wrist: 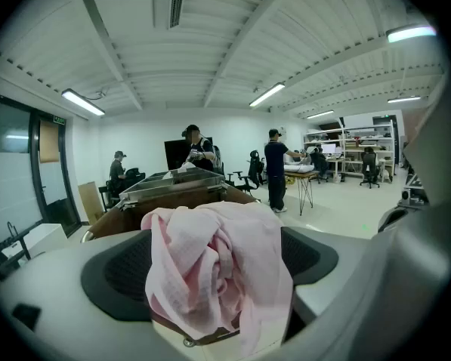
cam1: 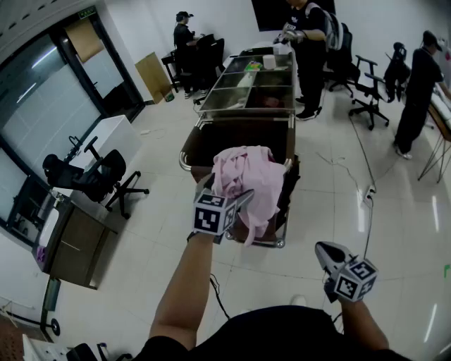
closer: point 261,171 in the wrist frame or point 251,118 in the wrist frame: point 261,171 in the wrist frame
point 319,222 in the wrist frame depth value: 1.6 m
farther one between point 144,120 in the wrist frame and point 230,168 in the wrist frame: point 230,168 in the wrist frame
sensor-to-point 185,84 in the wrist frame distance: 2.1 m
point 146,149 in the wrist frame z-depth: 2.7 m
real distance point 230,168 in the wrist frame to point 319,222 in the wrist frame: 2.8 m
